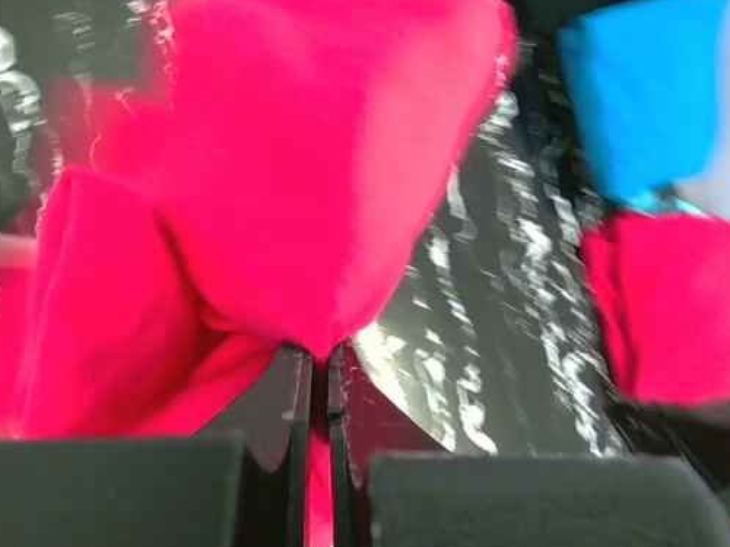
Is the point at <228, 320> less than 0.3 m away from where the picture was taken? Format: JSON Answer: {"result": true}
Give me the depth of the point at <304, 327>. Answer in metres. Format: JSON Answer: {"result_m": 0.126}
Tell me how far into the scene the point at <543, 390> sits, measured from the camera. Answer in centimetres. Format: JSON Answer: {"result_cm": 59.6}
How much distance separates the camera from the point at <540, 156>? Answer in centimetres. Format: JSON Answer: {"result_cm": 63.9}
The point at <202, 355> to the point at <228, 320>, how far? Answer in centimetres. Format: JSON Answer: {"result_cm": 1.2}
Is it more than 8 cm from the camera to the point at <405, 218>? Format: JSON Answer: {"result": true}
